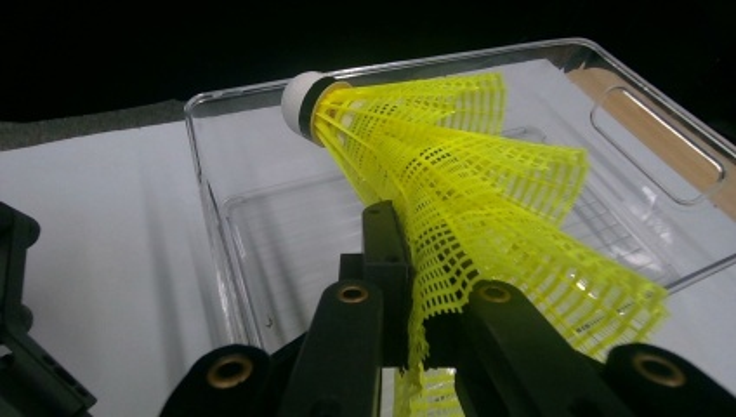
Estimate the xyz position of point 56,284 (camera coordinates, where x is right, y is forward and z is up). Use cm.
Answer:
(-15.8, 19.0, -3.8)

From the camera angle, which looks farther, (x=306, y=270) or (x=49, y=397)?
(x=306, y=270)

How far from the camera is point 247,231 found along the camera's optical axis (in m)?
0.22

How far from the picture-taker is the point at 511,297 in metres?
0.07

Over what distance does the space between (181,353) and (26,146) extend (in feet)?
0.58

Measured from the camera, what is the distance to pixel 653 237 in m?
0.25

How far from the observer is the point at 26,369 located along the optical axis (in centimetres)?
8.2

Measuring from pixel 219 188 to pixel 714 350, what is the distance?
11.94 inches

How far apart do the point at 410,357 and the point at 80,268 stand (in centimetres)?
19.9

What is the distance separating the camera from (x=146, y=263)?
202mm

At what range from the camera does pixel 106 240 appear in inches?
8.15

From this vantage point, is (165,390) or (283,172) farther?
(283,172)

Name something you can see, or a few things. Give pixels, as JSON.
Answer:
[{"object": "yellow shuttlecock", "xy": [469, 190]}, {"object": "tray", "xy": [209, 164]}]

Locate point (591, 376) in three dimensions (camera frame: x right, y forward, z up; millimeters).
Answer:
(30, 51, -23)

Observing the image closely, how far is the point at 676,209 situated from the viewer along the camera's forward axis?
0.28m

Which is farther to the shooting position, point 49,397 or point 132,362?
point 132,362

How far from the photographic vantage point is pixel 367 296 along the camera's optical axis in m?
0.07
